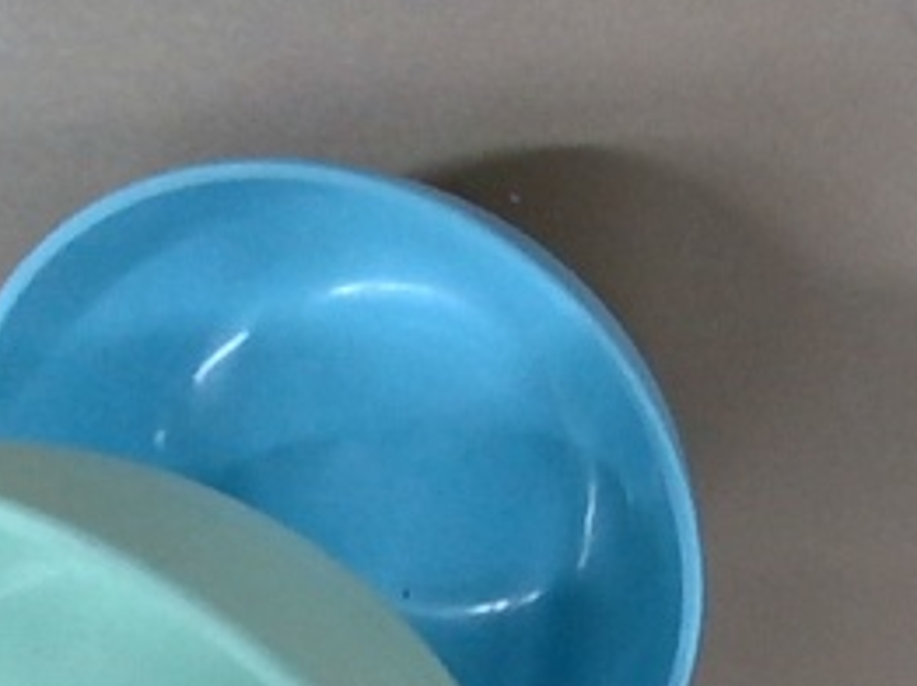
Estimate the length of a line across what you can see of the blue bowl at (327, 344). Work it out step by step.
Real size ≈ 11.7 cm
Opposite edges: (73, 217), (694, 655)
Apparent size = sqrt((694 - 73)^2 + (655 - 217)^2) = 760 px
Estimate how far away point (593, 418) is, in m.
0.250
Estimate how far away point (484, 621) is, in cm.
27.3
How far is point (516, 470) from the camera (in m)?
0.261
